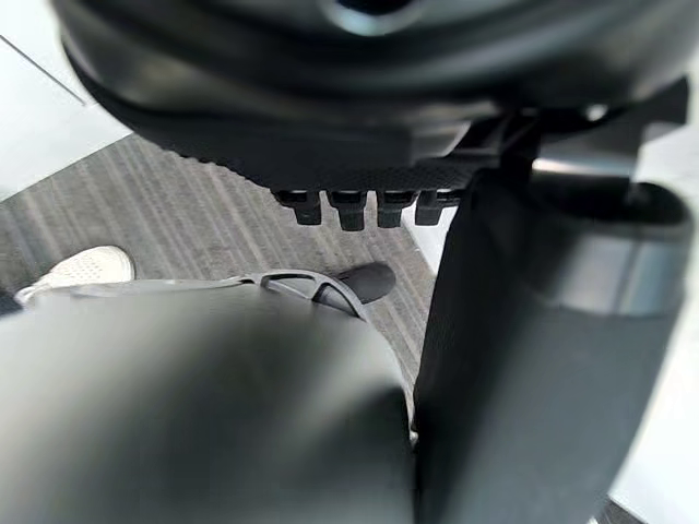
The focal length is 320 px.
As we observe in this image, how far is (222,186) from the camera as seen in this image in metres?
0.606

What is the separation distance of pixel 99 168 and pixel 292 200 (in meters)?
0.701

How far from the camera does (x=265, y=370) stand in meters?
0.079

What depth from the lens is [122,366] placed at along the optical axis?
0.078m

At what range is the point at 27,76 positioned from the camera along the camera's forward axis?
413 millimetres

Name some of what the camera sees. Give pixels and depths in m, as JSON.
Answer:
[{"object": "white shoe", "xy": [66, 272], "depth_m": 0.552}]

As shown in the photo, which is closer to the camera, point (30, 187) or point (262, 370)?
point (262, 370)

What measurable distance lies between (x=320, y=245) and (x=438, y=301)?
55.0 centimetres

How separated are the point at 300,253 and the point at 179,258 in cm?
21.9

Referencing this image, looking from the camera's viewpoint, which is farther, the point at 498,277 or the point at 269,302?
the point at 269,302

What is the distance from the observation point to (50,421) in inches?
2.37

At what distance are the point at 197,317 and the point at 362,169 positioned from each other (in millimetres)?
72

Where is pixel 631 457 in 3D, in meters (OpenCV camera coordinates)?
(0.268, 0.181, 0.324)

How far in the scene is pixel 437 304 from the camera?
2.71 inches

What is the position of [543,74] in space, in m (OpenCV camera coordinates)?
(0.023, -0.026, 0.042)

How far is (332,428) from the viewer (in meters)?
0.068

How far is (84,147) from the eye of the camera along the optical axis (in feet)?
1.865

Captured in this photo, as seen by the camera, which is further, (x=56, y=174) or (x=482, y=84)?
(x=56, y=174)
